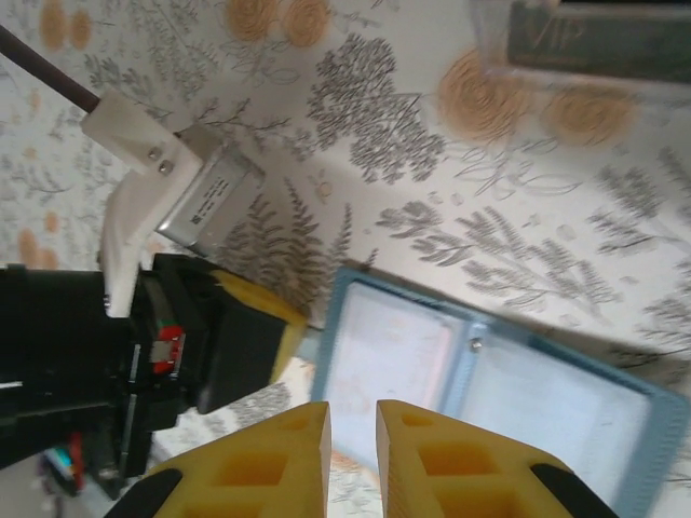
Prompt: Along the gripper's pointing direction, would the dark credit card at (599, 37) lie beyond a 20 cm advance?
A) No
B) Yes
Response: A) No

Prompt: Before approaching the dark credit card at (599, 37), how far must I move horizontally and vertically to be lined up?
A) left by 9 cm / up by 8 cm
B) left by 9 cm / down by 8 cm
C) right by 9 cm / up by 8 cm
D) right by 9 cm / down by 8 cm
Response: C) right by 9 cm / up by 8 cm

